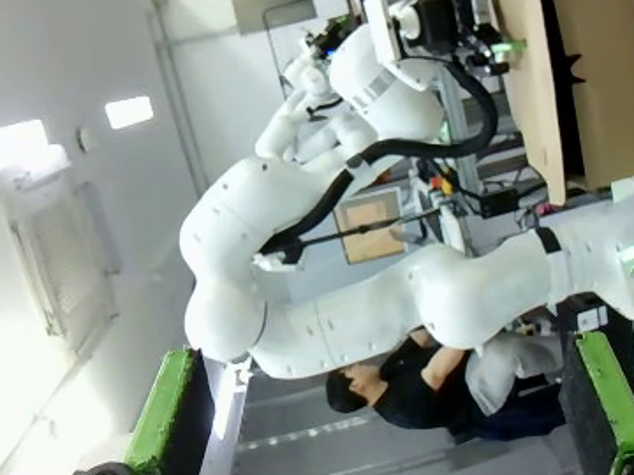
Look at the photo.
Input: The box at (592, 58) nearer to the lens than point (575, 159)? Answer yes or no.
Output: Yes
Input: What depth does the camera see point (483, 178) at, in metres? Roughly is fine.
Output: Approx. 2.52 m
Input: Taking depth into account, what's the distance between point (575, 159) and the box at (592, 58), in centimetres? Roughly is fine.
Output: Approx. 13 cm
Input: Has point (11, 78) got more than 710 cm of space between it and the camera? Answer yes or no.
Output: No
